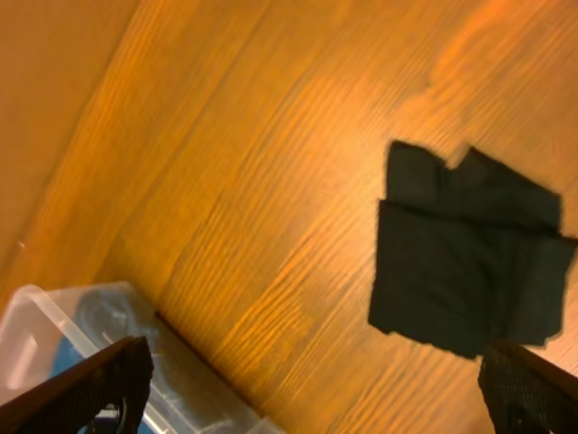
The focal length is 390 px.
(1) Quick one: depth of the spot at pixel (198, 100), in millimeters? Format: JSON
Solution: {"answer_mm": 504}
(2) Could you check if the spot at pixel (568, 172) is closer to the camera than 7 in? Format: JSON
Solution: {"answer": false}
